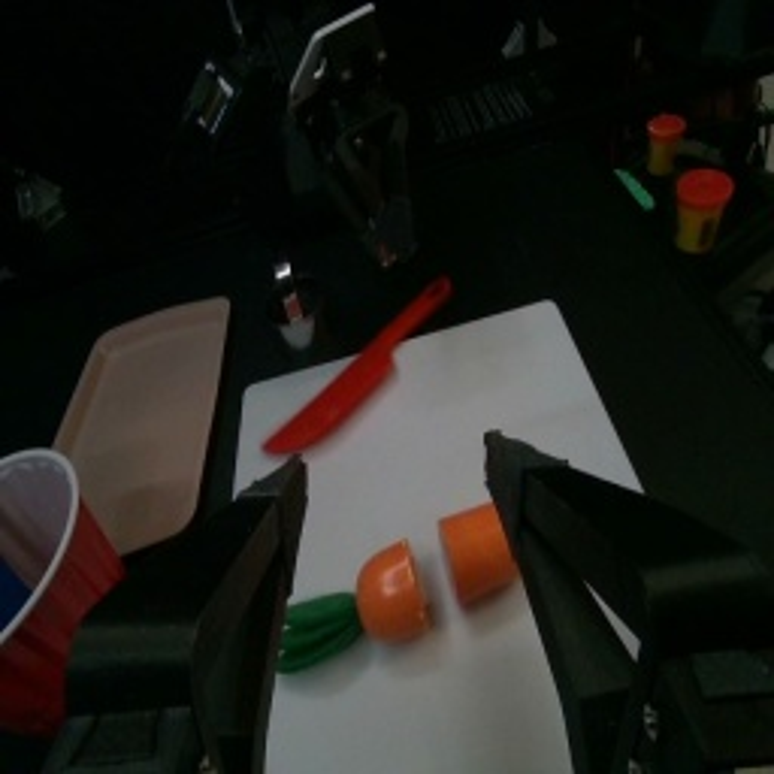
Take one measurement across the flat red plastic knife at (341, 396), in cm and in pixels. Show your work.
Real size ≈ 18.4 cm
Opposite edges: (280, 456), (450, 293)
Size in pixels = √((450 − 280)² + (456 − 293)²) = 236 px
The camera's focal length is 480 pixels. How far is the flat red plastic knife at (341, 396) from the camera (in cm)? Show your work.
Depth = focal length × real size / size in pixels = 480 × 18.4 / 236 = 37.4 cm
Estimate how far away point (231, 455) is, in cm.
37.1
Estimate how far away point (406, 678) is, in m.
0.256
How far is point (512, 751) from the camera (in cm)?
22.9
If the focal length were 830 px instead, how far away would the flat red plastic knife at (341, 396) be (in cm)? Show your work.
Depth = focal length × real size / size in pixels = 830 × 18.4 / 236 = 64.7 cm
